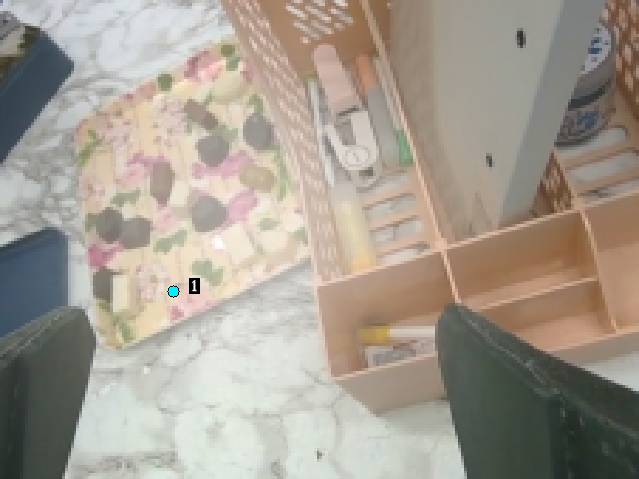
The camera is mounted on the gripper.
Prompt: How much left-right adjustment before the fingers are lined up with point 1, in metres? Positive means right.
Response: -0.09

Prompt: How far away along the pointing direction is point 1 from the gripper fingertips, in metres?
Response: 0.23

